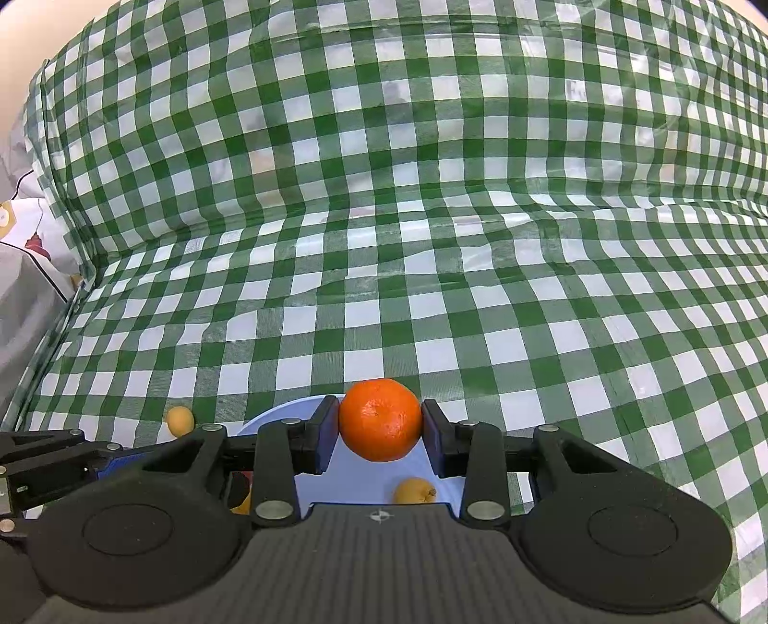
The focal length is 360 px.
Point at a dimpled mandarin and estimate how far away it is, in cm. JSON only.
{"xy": [380, 419], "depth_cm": 12.4}
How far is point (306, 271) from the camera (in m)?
0.393
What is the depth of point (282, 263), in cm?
40.4
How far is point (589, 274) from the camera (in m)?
0.338
